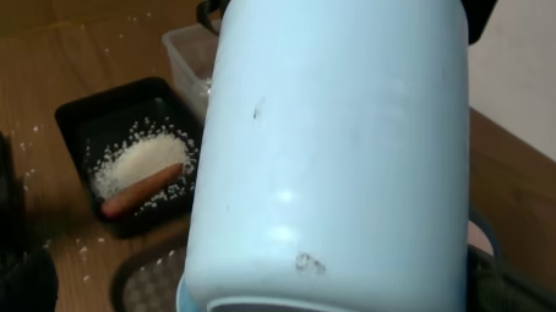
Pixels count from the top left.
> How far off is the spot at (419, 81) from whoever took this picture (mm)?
About 90 mm.
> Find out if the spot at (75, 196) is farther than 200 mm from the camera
Yep.
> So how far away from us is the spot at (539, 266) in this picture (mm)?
About 508 mm.
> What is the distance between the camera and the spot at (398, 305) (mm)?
About 76 mm.
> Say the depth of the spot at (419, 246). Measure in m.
About 0.080 m.
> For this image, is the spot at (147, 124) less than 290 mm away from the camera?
Nope.
